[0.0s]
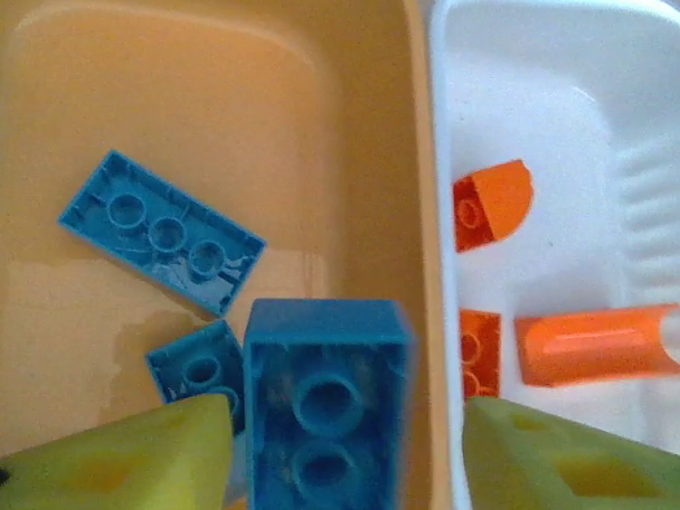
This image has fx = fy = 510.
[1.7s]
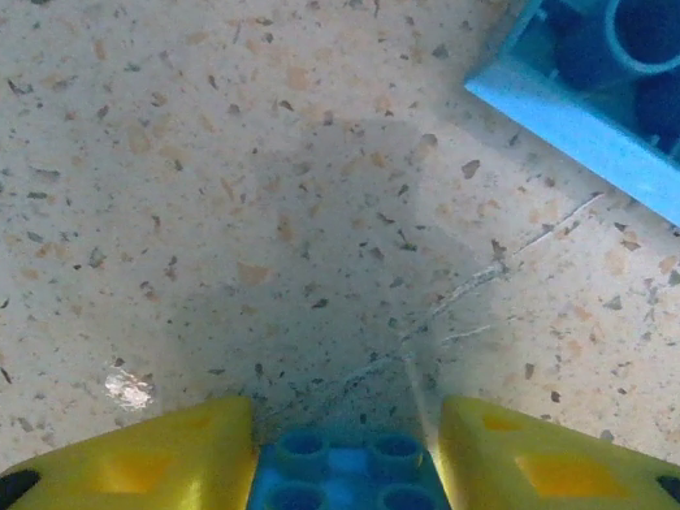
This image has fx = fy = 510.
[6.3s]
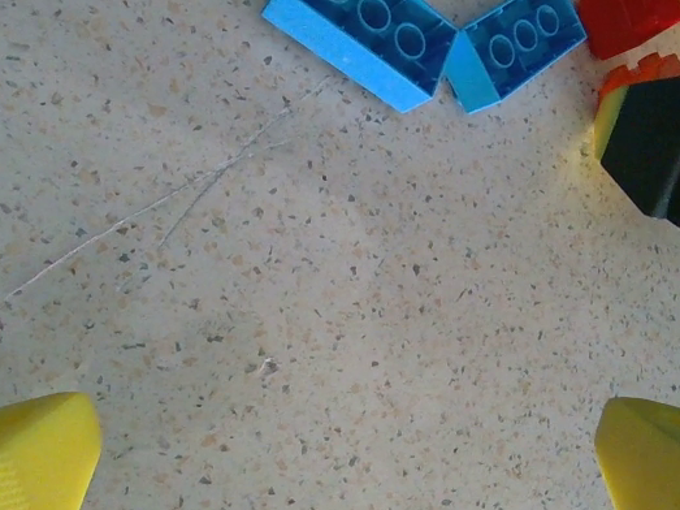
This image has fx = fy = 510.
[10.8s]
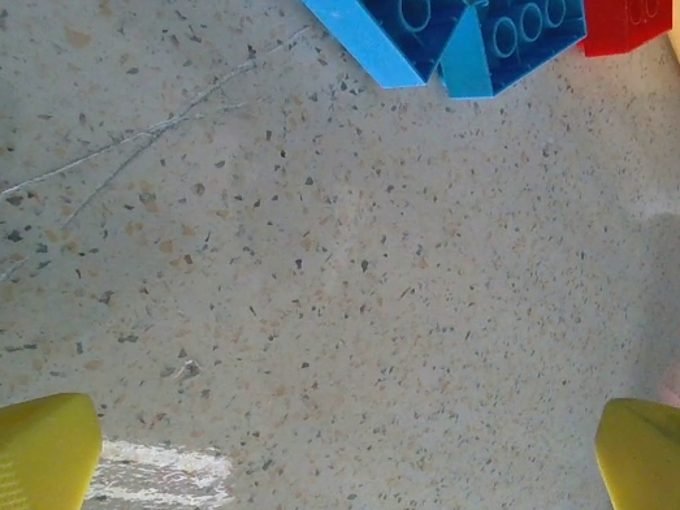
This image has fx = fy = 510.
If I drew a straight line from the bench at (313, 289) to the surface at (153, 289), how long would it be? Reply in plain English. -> About 52 millimeters, straight-line.
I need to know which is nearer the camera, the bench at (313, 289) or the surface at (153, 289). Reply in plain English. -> Pretty sure it's the surface at (153, 289).
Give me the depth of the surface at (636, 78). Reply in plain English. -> Around 274 millimeters.
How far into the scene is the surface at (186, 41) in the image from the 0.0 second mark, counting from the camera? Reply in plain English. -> The camera is 212 millimeters from the surface at (186, 41) in the image from the 0.0 second mark.
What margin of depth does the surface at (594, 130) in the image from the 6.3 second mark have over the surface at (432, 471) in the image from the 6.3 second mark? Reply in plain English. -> 37 millimeters, approximately.
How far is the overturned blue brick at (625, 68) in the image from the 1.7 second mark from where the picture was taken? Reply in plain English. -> It's about 66 millimeters away.
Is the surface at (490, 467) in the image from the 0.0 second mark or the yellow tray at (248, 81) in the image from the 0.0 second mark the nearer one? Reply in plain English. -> Going with the surface at (490, 467) in the image from the 0.0 second mark.
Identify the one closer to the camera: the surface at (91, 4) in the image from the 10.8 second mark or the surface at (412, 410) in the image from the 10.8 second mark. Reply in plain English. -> The surface at (91, 4) in the image from the 10.8 second mark.
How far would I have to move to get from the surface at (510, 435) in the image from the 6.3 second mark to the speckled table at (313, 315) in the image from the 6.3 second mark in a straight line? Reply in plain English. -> Looks like 106 millimeters.
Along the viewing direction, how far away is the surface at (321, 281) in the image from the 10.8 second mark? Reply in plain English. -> Maybe 170 millimeters.
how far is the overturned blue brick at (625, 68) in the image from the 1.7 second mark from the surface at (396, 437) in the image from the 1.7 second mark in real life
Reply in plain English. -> Around 67 millimeters, point to point.
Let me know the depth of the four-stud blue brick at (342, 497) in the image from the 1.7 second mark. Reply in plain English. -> 79 millimeters.
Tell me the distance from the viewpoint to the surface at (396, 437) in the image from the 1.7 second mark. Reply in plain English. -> The camera is 89 millimeters from the surface at (396, 437) in the image from the 1.7 second mark.
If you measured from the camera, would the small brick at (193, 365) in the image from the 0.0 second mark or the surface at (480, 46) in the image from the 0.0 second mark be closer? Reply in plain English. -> The small brick at (193, 365) in the image from the 0.0 second mark is closer.
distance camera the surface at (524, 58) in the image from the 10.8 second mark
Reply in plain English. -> Around 177 millimeters.
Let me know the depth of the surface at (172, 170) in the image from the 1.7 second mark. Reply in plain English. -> It's 88 millimeters away.
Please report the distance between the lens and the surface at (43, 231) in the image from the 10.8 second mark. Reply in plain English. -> Its depth is about 117 millimeters.
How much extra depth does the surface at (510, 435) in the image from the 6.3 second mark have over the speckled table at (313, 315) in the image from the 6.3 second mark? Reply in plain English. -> Roughly 39 millimeters farther from the camera.
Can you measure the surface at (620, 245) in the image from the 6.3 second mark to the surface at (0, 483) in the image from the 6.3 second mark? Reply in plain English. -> About 267 millimeters, straight-line.
